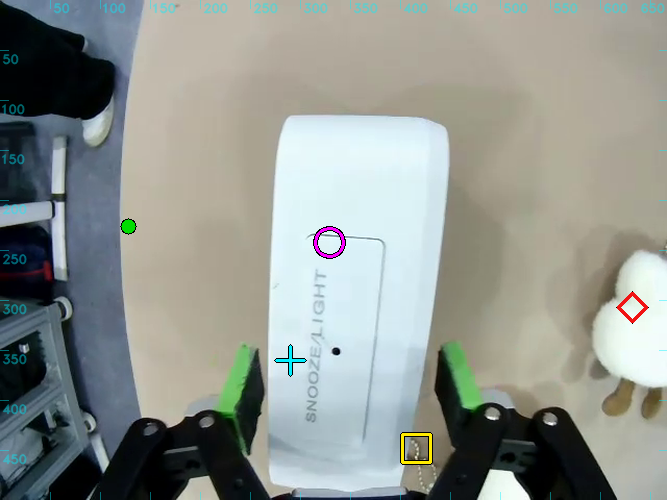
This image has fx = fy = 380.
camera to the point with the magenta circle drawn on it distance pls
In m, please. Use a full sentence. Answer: Measured from the camera, the point with the magenta circle drawn on it is 0.100 meters away.
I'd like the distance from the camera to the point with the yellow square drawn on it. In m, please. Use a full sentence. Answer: The z-distance from the camera to the point with the yellow square drawn on it is 0.192 meters.
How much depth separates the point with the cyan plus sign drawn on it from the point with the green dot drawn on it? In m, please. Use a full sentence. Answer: The front-to-back separation from the point with the cyan plus sign drawn on it back to the point with the green dot drawn on it is 0.072 meters.
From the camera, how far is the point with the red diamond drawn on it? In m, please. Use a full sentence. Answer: The point with the red diamond drawn on it lies at roughly 0.144 meters from the camera.
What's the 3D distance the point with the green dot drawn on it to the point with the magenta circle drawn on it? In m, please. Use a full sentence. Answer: The actual distance between the point with the green dot drawn on it and the point with the magenta circle drawn on it is close to 0.133 meters.
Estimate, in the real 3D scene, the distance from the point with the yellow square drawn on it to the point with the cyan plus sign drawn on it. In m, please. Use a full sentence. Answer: Taking depth into account, the point with the yellow square drawn on it and the point with the cyan plus sign drawn on it are 0.131 meters apart.
